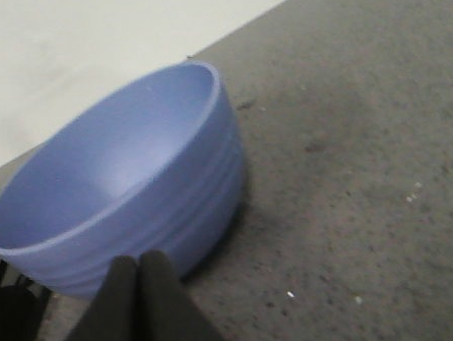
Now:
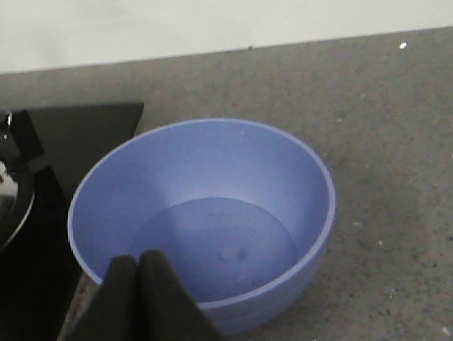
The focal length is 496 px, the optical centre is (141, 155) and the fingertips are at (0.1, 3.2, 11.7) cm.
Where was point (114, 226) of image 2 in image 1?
[61, 230]
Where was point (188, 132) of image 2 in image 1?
[104, 113]
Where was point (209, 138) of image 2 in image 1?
[126, 111]
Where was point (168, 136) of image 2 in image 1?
[86, 125]
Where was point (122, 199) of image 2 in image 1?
[58, 200]
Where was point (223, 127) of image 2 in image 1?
[133, 92]
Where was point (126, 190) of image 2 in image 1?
[62, 192]
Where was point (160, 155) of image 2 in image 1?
[86, 146]
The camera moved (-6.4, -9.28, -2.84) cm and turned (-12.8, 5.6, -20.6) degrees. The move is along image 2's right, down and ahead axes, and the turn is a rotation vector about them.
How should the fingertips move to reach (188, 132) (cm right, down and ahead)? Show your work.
Match in image 1: (104, 113)
Lens distortion: small
Corrected for the turn = (104, 113) rotated by (12.8, -5.6, 20.6) degrees = (91, -22)
Disparity in y = -22 - 132 = -154 px
Pixels from centre = -22 - 155 = -177 px
Depth = (focal length × move down - pixels from centre × move ahead) / disparity = (496 × (-9.28) - (-177) × (-2.84)) / (-154) = (-4602.88 - 502.68) / (-154) = -5105.56 / (-154) = 33.2 cm
Right of the camera = (x - centre x) × depth / focal length = (188 - 141) × 33.2 / 496 = 3.1 cm
Down from the camera = (y - centre y) × depth / focal length = (132 - 155) × 33.2 / 496 = -1.5 cm
Offset = (right, down, depth) - fingertips = (3.1, -1.5, 33.2) - (0.1, 3.2, 11.7) = (3.0, -4.7, 21.5) cm
Would the fingertips close on that exact spot? no
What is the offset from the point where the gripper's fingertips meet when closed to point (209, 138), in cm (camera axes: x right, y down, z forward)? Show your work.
Match in image 1: (126, 111)
Lens distortion: small
Corrected for the turn = (126, 111) rotated by (12.8, -5.6, 20.6) degrees = (114, -15)
Disparity in y = -15 - 138 = -153 px
Pixels from centre = -15 - 155 = -170 px
Depth = (focal length × move down - pixels from centre × move ahead) / disparity = (496 × (-9.28) - (-170) × (-2.84)) / (-153) = (-4602.88 - 482.8) / (-153) = -5085.68 / (-153) = 33.2 cm
Right of the camera = (x - centre x) × depth / focal length = (209 - 141) × 33.2 / 496 = 4.6 cm
Down from the camera = (y - centre y) × depth / focal length = (138 - 155) × 33.2 / 496 = -1.1 cm
Offset = (right, down, depth) - fingertips = (4.6, -1.1, 33.2) - (0.1, 3.2, 11.7) = (4.5, -4.3, 21.5) cm
Would the fingertips close on that exact spot? no
